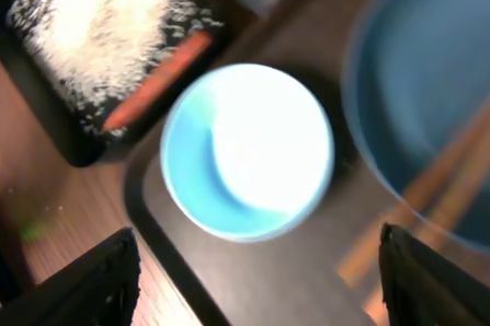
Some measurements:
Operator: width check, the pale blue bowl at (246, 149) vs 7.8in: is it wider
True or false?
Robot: False.
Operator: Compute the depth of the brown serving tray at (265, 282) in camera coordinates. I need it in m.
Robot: 0.268m.
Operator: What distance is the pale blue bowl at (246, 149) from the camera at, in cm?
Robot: 29.0cm.
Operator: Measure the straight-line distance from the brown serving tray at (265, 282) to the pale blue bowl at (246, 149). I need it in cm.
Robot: 10.3cm.
